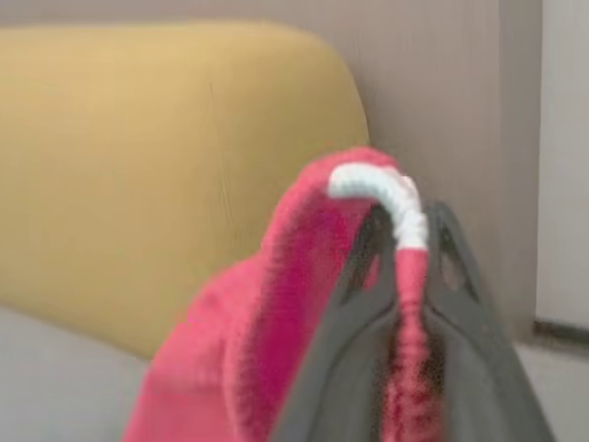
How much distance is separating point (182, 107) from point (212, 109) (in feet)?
0.10

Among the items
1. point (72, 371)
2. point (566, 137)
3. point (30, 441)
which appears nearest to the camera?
point (30, 441)

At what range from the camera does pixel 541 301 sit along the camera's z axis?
103.9 centimetres

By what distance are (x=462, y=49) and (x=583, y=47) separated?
0.893 feet

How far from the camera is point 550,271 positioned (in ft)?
3.27

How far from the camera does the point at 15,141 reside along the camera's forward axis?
2.525 ft

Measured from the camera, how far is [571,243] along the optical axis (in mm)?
945

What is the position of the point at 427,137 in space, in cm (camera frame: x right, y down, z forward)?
(18.9, -11.8, 77.7)

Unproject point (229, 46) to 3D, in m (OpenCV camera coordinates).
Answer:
(-0.070, -0.193, 0.630)

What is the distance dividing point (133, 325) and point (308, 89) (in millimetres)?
368

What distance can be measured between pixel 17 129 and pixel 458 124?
56.4cm

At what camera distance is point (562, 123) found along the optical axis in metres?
0.87

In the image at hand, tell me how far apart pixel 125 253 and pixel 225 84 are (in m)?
0.25

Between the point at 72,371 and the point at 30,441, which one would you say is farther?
the point at 72,371

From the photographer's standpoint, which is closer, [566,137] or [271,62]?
[271,62]

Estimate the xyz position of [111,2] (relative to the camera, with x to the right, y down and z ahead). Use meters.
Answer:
(-0.320, -0.388, 1.039)

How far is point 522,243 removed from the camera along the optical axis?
87.8 cm

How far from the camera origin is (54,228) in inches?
31.00

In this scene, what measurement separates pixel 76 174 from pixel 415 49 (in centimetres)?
45.0

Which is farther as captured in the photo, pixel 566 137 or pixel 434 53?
pixel 566 137

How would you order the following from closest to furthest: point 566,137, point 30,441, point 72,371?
point 30,441
point 72,371
point 566,137

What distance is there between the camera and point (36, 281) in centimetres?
86.2

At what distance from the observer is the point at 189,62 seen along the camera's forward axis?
24.30 inches
